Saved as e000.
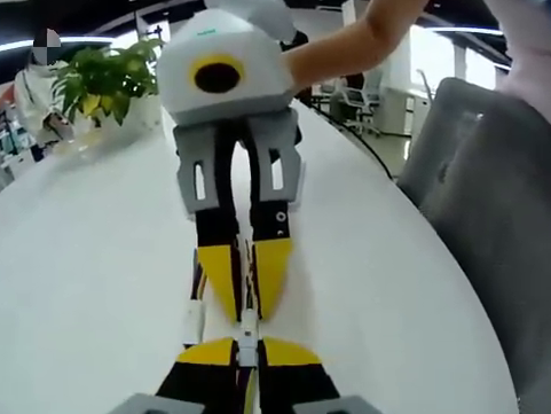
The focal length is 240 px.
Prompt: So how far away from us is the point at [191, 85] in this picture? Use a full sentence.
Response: Along the camera's viewing axis, the point at [191, 85] is 110 mm out.

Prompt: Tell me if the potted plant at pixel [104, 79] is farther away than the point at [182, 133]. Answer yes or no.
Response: Yes

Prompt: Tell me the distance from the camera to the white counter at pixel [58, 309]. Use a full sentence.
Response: The distance from the camera to the white counter at pixel [58, 309] is 134 mm.

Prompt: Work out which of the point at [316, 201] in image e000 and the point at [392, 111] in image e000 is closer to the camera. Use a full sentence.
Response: Looking at the point at [316, 201] in image e000 and the point at [392, 111] in image e000, what sits nearer the lens is the point at [316, 201] in image e000.

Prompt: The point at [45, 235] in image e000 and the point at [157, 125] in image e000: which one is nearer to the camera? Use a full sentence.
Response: Of the point at [45, 235] in image e000 and the point at [157, 125] in image e000, the camera is closer to the point at [45, 235] in image e000.

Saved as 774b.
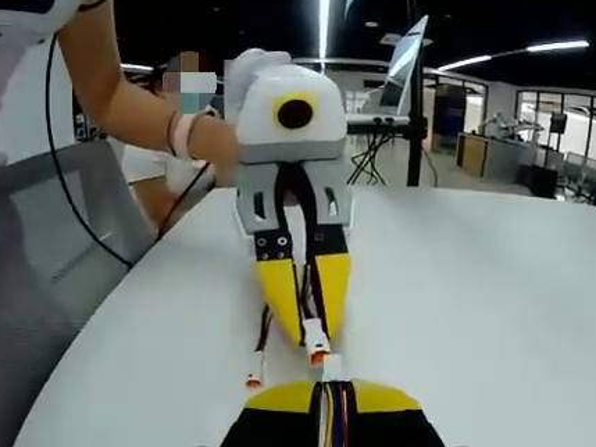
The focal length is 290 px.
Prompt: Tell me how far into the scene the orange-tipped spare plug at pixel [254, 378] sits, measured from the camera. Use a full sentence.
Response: The range from the camera to the orange-tipped spare plug at pixel [254, 378] is 164 mm.

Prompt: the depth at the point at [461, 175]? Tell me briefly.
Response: The point at [461, 175] is at a depth of 4212 mm.

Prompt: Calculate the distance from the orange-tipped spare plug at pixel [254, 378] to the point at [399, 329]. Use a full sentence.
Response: The real-world distance between the orange-tipped spare plug at pixel [254, 378] and the point at [399, 329] is approximately 117 mm.

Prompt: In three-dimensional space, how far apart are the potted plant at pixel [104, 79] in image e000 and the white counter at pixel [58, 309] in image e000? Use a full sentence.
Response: The vector from the potted plant at pixel [104, 79] in image e000 to the white counter at pixel [58, 309] in image e000 has a length of 549 mm.

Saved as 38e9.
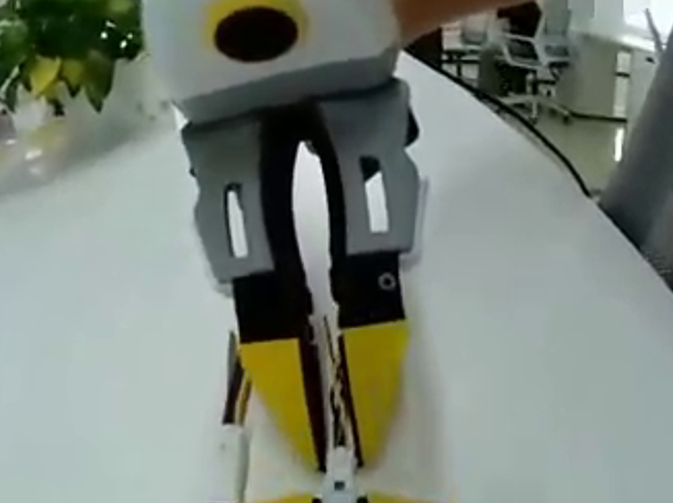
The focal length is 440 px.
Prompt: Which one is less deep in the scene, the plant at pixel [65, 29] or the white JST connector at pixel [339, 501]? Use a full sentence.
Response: Depth-wise, of the plant at pixel [65, 29] and the white JST connector at pixel [339, 501], the nearer is the white JST connector.

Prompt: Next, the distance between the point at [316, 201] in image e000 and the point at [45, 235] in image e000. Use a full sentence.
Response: The point at [45, 235] in image e000 lies at a distance from the point at [316, 201] in image e000 of about 381 mm.

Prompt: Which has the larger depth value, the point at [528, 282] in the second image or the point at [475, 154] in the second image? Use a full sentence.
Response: Given the point at [528, 282] in the second image and the point at [475, 154] in the second image, the farther one from the lens is the point at [475, 154] in the second image.

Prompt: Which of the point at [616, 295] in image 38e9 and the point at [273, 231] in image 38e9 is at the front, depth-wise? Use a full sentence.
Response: In the comparison between the point at [616, 295] in image 38e9 and the point at [273, 231] in image 38e9, the closer to the camera is the point at [273, 231] in image 38e9.

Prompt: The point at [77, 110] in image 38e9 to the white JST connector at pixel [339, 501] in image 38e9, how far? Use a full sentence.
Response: Between the point at [77, 110] in image 38e9 and the white JST connector at pixel [339, 501] in image 38e9, the distance is 633 mm.

